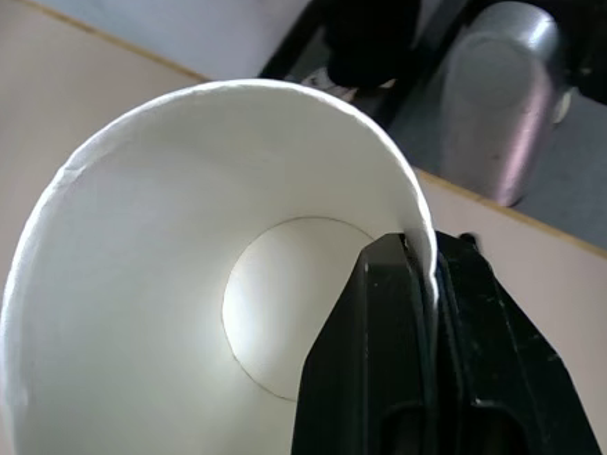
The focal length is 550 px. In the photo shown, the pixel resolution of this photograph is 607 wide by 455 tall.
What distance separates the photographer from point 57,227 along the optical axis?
8.9cm

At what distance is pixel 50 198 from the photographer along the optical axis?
86 mm

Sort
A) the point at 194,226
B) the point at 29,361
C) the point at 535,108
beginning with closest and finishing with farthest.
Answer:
the point at 29,361
the point at 194,226
the point at 535,108

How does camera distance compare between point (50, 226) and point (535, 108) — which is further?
point (535, 108)

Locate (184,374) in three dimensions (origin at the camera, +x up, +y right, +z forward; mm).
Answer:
(-33, -27, 127)

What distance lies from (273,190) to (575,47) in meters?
0.341

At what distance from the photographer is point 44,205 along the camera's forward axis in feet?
0.280

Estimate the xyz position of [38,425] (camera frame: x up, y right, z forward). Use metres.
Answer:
(-0.030, -0.040, 0.088)

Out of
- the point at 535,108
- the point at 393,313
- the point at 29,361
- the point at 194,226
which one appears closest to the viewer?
the point at 393,313

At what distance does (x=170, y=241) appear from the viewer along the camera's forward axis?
0.400ft

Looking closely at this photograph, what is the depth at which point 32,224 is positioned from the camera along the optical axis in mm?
86

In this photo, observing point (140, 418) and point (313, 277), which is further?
point (313, 277)

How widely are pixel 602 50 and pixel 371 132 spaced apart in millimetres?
358

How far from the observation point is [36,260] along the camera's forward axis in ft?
0.290

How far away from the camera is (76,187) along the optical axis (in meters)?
0.089

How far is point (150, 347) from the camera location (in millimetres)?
120

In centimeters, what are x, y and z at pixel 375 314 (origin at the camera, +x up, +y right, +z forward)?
(-1.1, 0.9, 6.8)

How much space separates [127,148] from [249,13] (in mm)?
986

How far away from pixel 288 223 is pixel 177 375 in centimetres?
4.5

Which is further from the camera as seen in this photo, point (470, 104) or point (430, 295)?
point (470, 104)

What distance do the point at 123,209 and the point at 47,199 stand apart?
0.017 m

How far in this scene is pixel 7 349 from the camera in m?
0.086

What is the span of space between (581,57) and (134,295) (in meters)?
0.375
